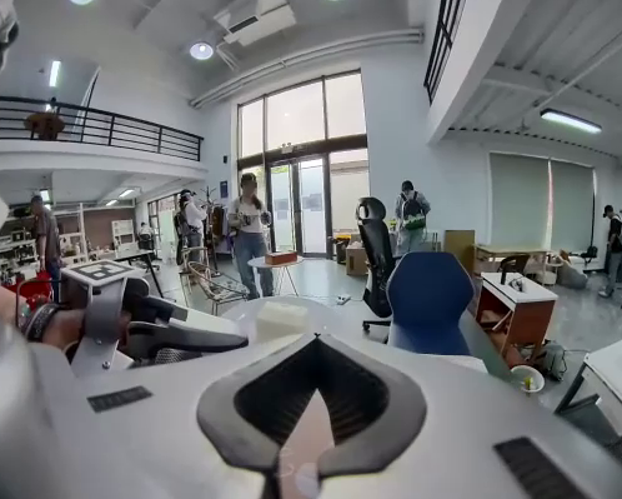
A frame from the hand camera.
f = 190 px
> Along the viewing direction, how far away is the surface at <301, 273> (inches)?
Somewhere near 131 inches.
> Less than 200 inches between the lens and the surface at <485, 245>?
Yes.
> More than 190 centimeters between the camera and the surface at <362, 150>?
Yes.
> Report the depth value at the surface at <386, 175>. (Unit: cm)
Around 323 centimeters.
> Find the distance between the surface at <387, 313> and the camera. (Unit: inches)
Close to 46 inches.
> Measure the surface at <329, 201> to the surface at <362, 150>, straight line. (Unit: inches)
It comes to 52 inches.
